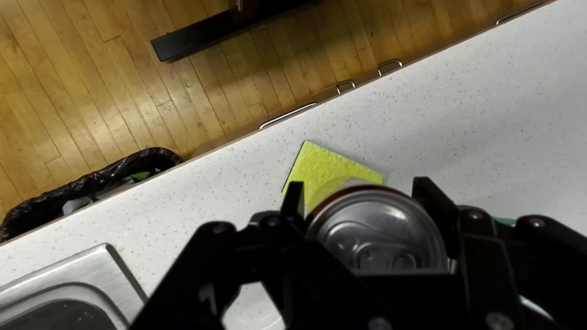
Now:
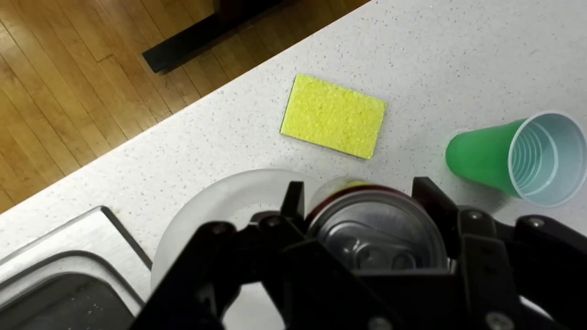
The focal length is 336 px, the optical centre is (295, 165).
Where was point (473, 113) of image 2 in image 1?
[463, 189]
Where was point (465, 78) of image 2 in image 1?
[461, 157]
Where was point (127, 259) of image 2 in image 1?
[125, 293]
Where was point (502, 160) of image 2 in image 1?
hidden
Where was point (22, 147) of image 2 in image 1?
[18, 117]
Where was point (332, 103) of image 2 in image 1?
[334, 171]
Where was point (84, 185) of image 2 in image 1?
[92, 223]
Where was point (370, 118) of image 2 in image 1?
hidden
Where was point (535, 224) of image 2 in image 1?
on the gripper
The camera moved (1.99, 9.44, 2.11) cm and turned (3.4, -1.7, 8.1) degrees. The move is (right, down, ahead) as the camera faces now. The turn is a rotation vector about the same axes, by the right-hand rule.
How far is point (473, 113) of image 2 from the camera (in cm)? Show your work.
In image 1: (463, 189)
Lens distortion: small
With the camera's turn undone = (463, 189) rotated by (-3.4, 1.7, -8.1) degrees = (479, 184)
Parallax in y = 184 - 113 = 71 px
Pixels from centre = 184 - 165 = 19 px
Depth = (focal length * move down - pixels from centre * move ahead) / parallax = (336 * 9.44 - 19 * 2.11) / 71 = (3171.84 - 40.09) / 71 = 3131.75 / 71 = 44.1 cm
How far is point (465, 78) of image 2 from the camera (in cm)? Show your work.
In image 1: (461, 157)
Lens distortion: small
With the camera's turn undone = (461, 157) rotated by (-3.4, 1.7, -8.1) degrees = (472, 153)
Parallax in y = 153 - 78 = 75 px
Pixels from centre = 153 - 165 = -12 px
Depth = (focal length * move down - pixels from centre * move ahead) / parallax = (336 * 9.44 - (-12) * 2.11) / 75 = (3171.84 - (-25.32)) / 75 = 3197.16 / 75 = 42.6 cm
